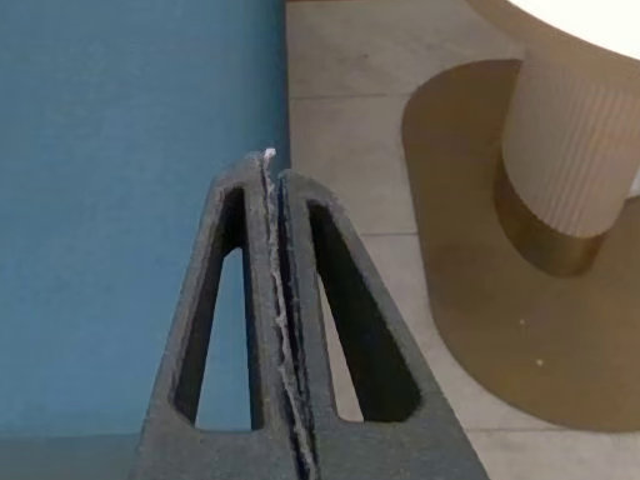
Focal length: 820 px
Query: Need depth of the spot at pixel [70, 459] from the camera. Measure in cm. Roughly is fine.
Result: 55
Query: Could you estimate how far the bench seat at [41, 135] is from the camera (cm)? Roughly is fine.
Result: 71
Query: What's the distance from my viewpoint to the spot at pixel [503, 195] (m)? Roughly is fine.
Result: 1.27
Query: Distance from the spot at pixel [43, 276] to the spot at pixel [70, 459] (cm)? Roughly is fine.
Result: 14
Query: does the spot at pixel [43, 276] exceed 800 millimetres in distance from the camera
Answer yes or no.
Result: No
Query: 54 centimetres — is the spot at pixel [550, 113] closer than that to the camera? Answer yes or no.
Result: No
